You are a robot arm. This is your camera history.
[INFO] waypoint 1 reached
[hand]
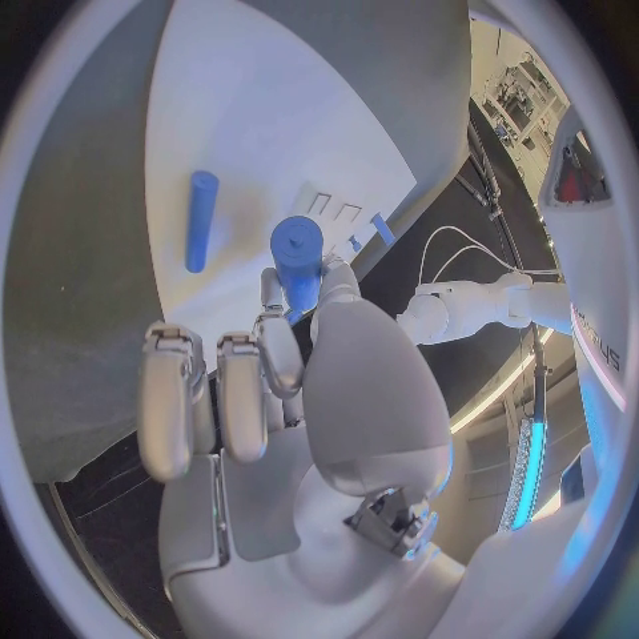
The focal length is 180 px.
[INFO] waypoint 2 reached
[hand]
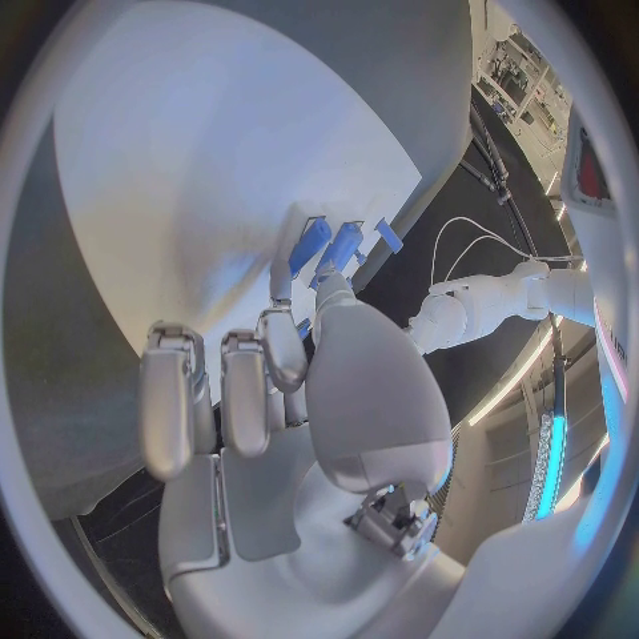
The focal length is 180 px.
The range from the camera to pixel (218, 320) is 13.3 centimetres.
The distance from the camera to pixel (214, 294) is 10.9 centimetres.
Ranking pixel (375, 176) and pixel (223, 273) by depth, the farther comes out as pixel (375, 176).
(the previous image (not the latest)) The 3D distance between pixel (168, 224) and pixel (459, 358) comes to 132.1 centimetres.
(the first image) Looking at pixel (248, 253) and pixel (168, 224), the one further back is pixel (248, 253).
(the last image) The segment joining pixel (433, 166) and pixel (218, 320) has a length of 39.1 centimetres.
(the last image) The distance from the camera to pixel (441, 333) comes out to 29.8 centimetres.
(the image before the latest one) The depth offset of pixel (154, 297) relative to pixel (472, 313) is -21.0 centimetres.
